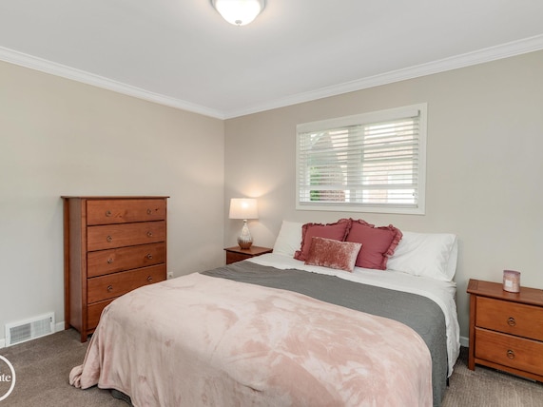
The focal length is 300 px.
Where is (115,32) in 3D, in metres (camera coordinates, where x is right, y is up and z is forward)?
(-1.14, 1.25, 2.16)

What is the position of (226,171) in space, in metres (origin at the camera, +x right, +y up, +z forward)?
(-0.66, 0.47, 4.38)

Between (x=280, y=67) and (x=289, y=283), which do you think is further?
(x=280, y=67)

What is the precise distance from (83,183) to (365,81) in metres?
3.03

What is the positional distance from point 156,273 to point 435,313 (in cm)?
256

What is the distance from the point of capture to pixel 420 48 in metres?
2.42

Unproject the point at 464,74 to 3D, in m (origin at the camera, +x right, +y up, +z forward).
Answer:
(1.66, 1.11, 2.60)

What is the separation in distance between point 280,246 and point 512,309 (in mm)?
2039

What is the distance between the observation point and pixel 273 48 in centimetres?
240

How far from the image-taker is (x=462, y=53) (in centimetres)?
253

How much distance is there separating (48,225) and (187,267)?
1669 millimetres

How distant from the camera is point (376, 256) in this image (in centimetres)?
268

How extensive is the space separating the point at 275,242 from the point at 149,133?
6.51ft

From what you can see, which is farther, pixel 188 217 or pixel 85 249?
pixel 188 217

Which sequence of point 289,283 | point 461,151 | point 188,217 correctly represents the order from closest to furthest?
point 289,283 < point 461,151 < point 188,217

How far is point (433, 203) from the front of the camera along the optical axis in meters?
2.77

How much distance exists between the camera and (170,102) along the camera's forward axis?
12.0ft

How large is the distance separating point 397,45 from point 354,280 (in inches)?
73.9

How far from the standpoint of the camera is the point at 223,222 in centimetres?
444

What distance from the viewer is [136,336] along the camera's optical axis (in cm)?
169

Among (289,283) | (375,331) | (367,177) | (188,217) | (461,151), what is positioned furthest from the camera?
(188,217)

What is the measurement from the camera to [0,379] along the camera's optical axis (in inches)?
80.9

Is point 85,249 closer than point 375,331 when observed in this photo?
No
